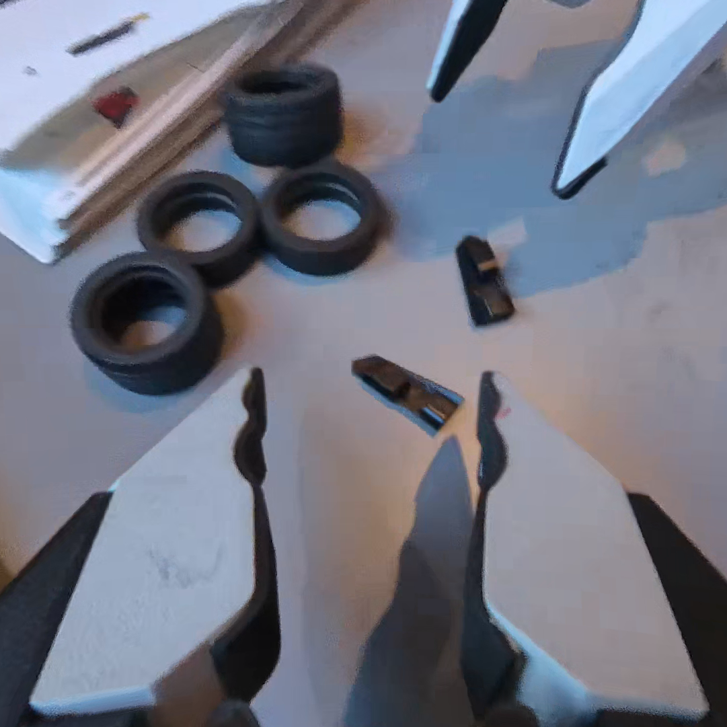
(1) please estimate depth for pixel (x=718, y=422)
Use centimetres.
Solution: ~17.7cm
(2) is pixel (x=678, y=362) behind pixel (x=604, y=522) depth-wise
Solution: Yes
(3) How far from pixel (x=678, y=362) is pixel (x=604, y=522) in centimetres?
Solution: ~12.9cm
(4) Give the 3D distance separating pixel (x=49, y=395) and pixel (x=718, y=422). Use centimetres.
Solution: ~22.5cm
